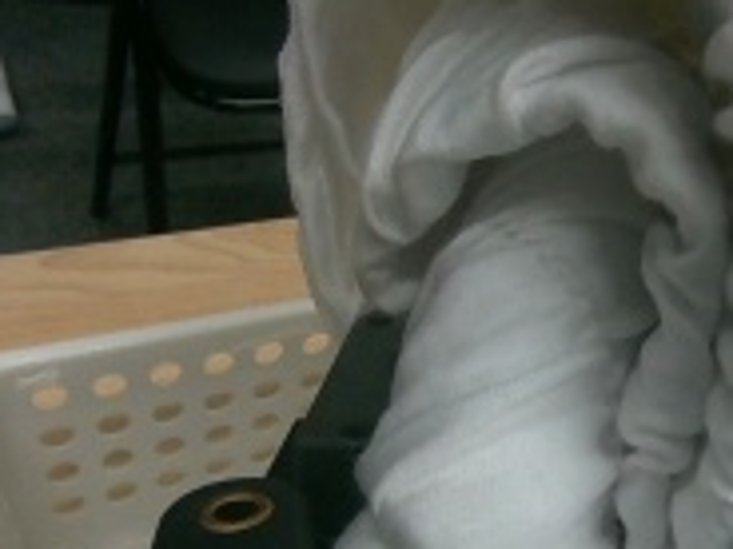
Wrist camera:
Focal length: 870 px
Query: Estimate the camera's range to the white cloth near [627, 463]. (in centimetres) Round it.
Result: 7 cm.
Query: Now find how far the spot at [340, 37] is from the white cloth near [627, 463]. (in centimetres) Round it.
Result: The distance is about 5 cm.
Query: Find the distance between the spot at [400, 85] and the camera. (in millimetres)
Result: Its depth is about 81 mm.
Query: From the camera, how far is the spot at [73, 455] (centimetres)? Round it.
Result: The spot at [73, 455] sits about 26 cm away.
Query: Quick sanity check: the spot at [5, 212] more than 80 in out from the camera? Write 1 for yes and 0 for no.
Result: 0
